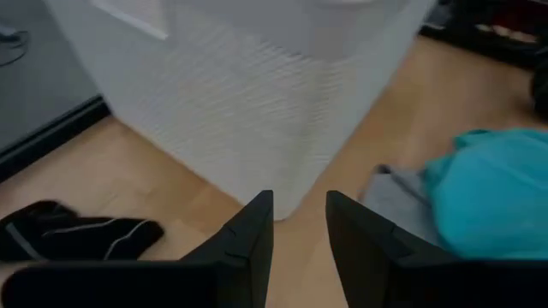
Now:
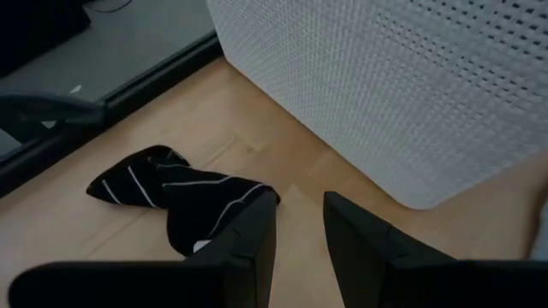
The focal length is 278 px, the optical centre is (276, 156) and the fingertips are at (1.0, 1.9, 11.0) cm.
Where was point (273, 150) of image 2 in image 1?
[160, 191]
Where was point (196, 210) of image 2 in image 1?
[81, 253]
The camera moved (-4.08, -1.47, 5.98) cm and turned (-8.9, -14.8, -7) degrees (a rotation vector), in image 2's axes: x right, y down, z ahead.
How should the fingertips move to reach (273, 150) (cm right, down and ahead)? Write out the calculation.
Match in image 1: (160, 191)
Lens distortion: small
Corrected for the turn = (160, 191) rotated by (8.9, 14.8, 7) degrees = (237, 137)
Shift in x = 237 − 273 = -36 px
Pixels from centre = 237 − 276 = -39 px
Depth = (focal length × move right − pixels from centre × move ahead) ÷ shift = (278 × (-4.08) − (-39) × 5.98) ÷ (-36) = (-1134.24 − (-233.22)) ÷ (-36) = -901.02 ÷ (-36) = 25.0 cm
Right of the camera = (x − centre x) × depth ÷ focal length = (273 − 276) × 25.0 ÷ 278 = -0.3 cm
Down from the camera = (y − centre y) × depth ÷ focal length = (150 − 156) × 25.0 ÷ 278 = -0.5 cm
From the fingertips = (right, down, depth) − fingertips = (-0.3, -0.5, 25.0) − (1.0, 1.9, 11.0) = (-1.3, -2.4, 14.0) cm
Would closing now pinch that exact spot? no
